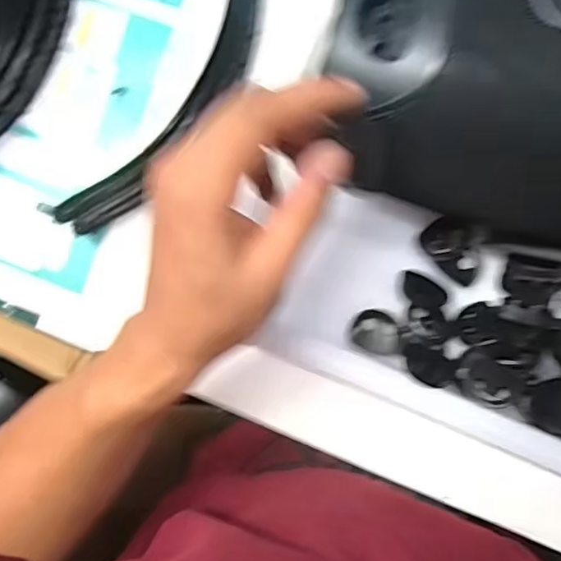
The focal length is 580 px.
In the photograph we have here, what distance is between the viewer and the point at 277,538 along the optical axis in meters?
0.31

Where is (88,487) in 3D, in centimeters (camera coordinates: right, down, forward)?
(-11.2, 12.4, 33.4)

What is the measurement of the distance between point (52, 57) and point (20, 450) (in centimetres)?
28.5

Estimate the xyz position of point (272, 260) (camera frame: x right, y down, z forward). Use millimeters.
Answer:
(-3, -6, 268)

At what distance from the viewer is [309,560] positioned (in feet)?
0.94

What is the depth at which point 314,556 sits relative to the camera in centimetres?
29.3

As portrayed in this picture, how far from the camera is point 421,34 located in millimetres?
278

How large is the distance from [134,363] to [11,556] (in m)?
0.15

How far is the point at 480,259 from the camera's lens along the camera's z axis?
0.38 meters

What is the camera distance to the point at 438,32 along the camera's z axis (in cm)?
27.6

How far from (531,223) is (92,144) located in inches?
12.44

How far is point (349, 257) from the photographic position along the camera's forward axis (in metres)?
0.40

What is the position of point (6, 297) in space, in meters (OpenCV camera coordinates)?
(-0.203, 0.018, 0.453)

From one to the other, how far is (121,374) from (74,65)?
0.27 metres

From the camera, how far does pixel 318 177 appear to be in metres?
0.27

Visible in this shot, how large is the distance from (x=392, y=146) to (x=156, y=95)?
18.4 cm

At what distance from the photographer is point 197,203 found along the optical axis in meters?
0.25

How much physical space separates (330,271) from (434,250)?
0.230 ft
